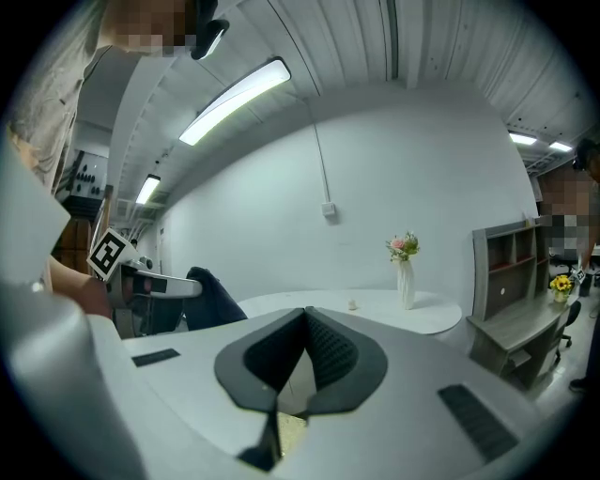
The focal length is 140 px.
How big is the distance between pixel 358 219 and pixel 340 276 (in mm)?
425

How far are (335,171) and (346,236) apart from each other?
512 mm

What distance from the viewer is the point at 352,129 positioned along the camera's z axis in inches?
38.55

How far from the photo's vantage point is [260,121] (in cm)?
142.8

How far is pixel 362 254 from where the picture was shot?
3.036 feet

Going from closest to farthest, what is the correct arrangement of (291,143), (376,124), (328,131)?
(376,124), (328,131), (291,143)

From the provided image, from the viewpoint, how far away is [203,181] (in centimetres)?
183.1

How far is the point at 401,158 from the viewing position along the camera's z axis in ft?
2.704

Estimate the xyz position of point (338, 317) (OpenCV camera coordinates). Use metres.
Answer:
(0.027, 0.054, 0.090)

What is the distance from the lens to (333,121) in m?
1.051

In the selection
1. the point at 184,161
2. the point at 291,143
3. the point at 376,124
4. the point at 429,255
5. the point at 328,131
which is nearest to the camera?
the point at 429,255

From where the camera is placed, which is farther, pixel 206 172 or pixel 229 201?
pixel 206 172

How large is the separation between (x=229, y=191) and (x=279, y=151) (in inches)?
28.95

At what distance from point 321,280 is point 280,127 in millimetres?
1578

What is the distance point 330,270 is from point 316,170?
2.631ft

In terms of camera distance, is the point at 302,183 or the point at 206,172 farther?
the point at 206,172

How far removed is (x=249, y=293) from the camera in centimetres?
131.7

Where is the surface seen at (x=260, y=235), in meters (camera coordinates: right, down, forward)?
(-0.363, -0.043, 1.286)

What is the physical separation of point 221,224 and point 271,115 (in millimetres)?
1443

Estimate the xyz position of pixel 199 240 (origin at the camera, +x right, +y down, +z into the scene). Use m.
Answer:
(-1.392, 0.013, 1.748)

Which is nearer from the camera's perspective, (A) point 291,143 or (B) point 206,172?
(A) point 291,143

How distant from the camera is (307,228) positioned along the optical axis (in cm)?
110.0

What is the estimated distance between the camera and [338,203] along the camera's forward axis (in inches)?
39.77
